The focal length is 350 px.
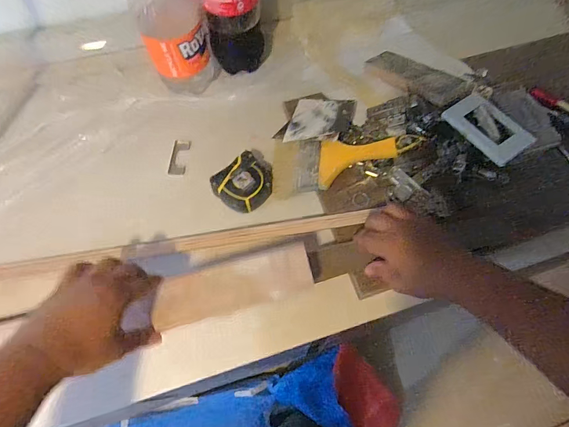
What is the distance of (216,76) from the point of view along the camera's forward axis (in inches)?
25.37

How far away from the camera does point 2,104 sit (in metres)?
0.62

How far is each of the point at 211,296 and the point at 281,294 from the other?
0.08 meters

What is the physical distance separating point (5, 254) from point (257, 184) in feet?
1.22

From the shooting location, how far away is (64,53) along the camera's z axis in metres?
0.65

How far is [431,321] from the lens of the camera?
48.95 inches

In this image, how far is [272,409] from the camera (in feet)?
3.81

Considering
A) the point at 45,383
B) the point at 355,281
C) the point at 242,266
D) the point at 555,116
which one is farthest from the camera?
the point at 555,116

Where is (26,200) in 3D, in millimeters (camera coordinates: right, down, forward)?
(-383, -19, 557)

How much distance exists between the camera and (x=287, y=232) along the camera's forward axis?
1.715 ft

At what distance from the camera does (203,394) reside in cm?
120.4

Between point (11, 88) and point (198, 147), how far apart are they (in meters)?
0.33

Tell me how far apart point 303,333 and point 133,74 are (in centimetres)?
53.2

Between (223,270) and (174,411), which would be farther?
(174,411)

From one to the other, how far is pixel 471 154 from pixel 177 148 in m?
0.46

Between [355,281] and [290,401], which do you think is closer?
[355,281]

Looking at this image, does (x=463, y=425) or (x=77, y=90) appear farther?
(x=463, y=425)

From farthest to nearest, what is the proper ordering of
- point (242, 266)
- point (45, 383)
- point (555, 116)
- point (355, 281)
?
point (555, 116) > point (355, 281) > point (242, 266) > point (45, 383)

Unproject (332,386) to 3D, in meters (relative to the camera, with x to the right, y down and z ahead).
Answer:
(0.151, 0.544, 1.105)

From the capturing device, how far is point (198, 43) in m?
0.55

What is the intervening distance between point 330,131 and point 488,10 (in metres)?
0.42

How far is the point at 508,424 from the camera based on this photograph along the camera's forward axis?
108.1 cm

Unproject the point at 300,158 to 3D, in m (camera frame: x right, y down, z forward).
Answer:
(0.025, -0.083, 0.535)
